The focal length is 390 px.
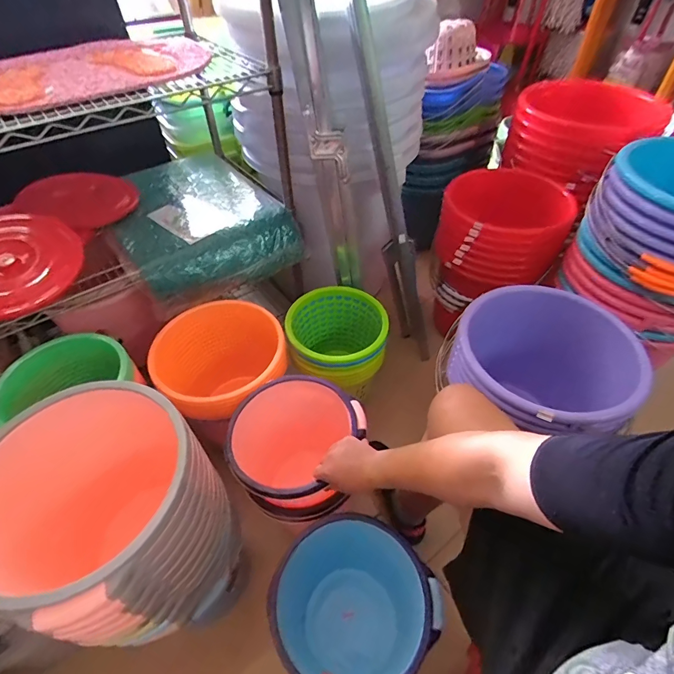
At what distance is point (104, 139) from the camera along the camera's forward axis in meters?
1.246

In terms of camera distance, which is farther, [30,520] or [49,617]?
[30,520]

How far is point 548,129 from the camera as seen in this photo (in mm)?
1030

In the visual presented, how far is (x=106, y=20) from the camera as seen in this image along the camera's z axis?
103.1 cm

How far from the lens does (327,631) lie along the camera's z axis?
2.613ft

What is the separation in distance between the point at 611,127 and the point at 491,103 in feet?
1.207

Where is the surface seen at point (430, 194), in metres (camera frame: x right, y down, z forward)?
(0.333, -0.507, 1.387)

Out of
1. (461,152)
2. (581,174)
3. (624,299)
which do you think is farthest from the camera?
(461,152)

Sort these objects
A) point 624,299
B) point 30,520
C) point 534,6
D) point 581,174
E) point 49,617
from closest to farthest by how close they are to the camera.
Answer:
1. point 49,617
2. point 30,520
3. point 624,299
4. point 581,174
5. point 534,6

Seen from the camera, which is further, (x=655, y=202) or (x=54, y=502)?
(x=655, y=202)

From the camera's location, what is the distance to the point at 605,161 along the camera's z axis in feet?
3.379

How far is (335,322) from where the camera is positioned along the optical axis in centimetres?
107.3

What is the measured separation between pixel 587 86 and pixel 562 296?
669 mm

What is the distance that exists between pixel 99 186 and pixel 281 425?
2.738 ft

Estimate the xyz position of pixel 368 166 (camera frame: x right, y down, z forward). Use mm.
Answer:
(81, -439, 1003)

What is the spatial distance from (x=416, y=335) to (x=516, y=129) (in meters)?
0.680

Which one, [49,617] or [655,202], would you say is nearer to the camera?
[49,617]

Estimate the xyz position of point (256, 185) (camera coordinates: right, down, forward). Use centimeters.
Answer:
(-22.9, -43.2, 111.1)

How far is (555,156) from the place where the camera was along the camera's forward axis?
1.055 meters

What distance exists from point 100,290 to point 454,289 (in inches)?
35.81

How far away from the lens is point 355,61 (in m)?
0.815

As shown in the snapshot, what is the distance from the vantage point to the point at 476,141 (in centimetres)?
139.5

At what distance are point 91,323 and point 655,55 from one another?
2.549 metres
